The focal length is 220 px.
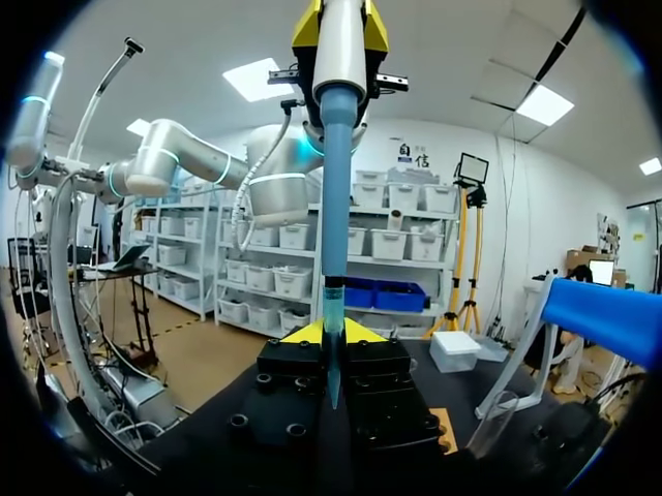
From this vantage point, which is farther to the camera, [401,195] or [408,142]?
[408,142]

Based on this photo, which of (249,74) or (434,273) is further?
(434,273)

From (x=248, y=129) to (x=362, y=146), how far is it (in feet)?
5.590

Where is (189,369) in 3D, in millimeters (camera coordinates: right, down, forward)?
(-1121, 986, 1183)

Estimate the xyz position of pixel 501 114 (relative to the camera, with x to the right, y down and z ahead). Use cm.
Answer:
(186.2, -143.3, 159.8)

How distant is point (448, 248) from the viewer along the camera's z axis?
1.988m

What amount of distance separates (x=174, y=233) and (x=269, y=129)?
294.8cm

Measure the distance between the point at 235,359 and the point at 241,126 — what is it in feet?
9.803

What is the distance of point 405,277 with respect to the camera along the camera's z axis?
2.241 metres

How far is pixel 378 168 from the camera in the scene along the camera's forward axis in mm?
2316

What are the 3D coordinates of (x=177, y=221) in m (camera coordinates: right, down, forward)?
(-2.179, -0.274, 2.430)

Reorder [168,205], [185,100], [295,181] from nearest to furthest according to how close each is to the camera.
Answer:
1. [295,181]
2. [185,100]
3. [168,205]

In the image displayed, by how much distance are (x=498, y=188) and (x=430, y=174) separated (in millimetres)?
894

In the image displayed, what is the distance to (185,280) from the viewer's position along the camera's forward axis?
2471 millimetres

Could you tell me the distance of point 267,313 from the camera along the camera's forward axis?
197.6 centimetres

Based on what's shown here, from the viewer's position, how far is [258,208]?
0.339m

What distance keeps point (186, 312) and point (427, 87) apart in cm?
376.6

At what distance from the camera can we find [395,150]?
2.285 metres

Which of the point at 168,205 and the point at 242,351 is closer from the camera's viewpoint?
the point at 242,351

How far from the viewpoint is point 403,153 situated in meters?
2.266

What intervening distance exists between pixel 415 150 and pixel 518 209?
1.494m

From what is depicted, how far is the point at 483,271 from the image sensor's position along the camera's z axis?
201.4 cm

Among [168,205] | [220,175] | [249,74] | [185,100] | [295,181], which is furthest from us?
[168,205]
